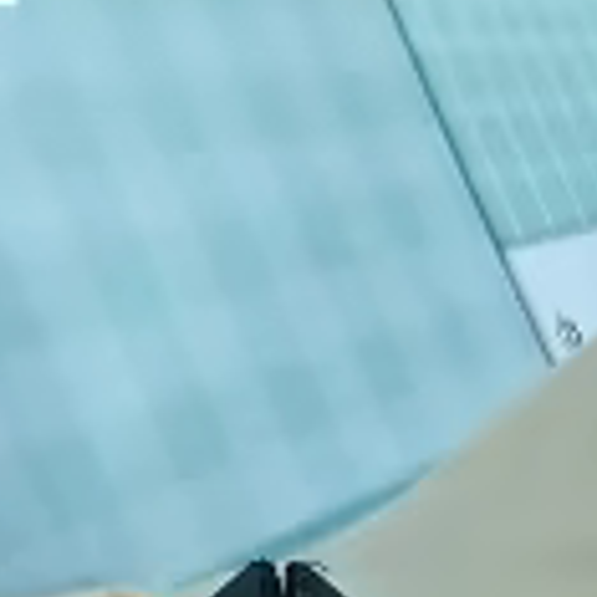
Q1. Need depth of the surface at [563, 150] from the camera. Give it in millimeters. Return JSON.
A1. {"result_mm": 970}

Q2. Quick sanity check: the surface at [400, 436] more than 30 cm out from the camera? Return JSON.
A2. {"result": true}

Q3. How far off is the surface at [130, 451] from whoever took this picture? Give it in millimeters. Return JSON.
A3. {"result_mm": 568}

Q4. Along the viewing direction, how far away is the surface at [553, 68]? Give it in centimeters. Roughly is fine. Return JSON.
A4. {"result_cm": 102}

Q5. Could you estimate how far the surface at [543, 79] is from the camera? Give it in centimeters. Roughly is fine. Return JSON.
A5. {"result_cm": 100}

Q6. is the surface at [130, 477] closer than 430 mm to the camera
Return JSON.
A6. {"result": false}

